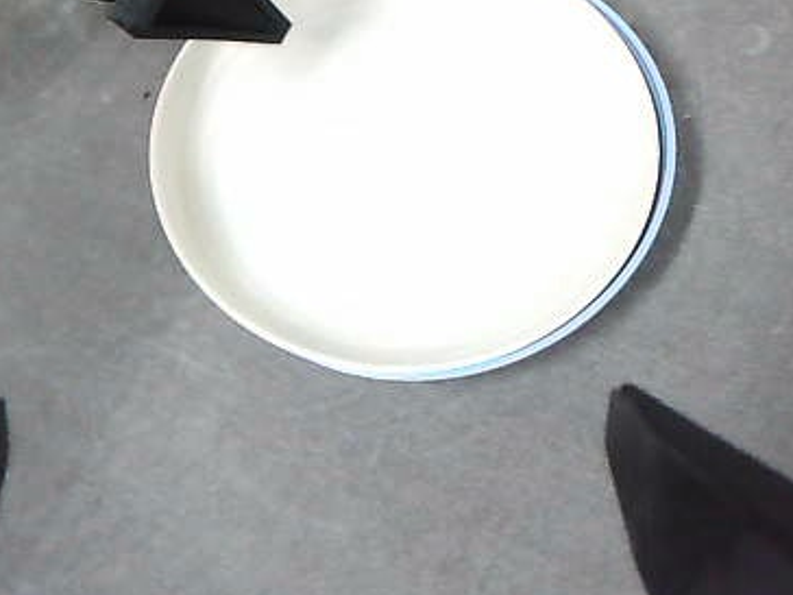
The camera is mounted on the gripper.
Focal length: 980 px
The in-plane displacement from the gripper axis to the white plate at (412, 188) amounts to 4 centimetres to the right and 8 centimetres down.
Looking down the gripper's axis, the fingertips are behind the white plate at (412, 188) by 28 centimetres.
